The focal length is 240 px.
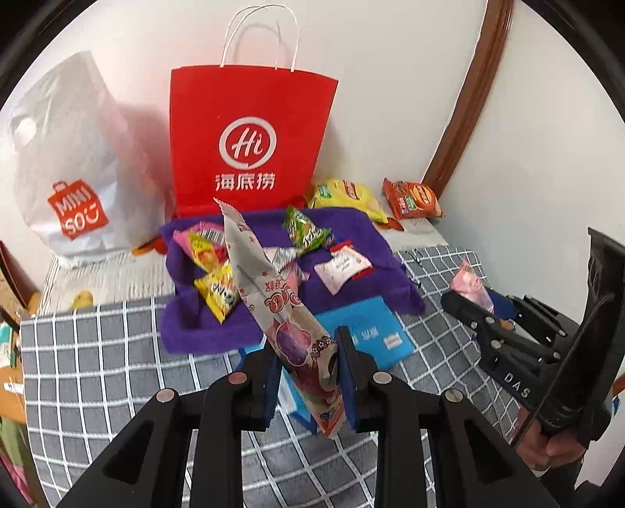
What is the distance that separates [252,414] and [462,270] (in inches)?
6.95

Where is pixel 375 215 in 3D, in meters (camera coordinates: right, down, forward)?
(0.144, -0.120, 0.494)

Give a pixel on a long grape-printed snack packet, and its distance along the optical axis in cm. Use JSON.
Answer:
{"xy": [273, 301], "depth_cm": 10.1}

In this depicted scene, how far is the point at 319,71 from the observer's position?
33.0 cm

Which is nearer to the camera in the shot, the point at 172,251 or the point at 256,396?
the point at 256,396

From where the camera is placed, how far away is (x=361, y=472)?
0.188 metres

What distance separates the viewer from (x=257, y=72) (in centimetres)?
22.1

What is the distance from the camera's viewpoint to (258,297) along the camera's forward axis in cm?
9.9

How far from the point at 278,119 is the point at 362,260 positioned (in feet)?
0.800

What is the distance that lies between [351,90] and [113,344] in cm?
58.7

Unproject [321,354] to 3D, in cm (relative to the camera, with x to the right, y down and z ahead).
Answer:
(0.6, 3.6, 10.1)

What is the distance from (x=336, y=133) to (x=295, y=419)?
0.517 metres

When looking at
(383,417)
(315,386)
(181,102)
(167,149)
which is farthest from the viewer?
(167,149)

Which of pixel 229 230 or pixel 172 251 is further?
pixel 172 251

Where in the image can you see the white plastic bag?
(74,171)

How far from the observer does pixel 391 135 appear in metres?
0.500

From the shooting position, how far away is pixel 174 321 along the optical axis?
227mm

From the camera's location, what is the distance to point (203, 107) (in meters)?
0.234

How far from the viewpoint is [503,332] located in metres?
0.113
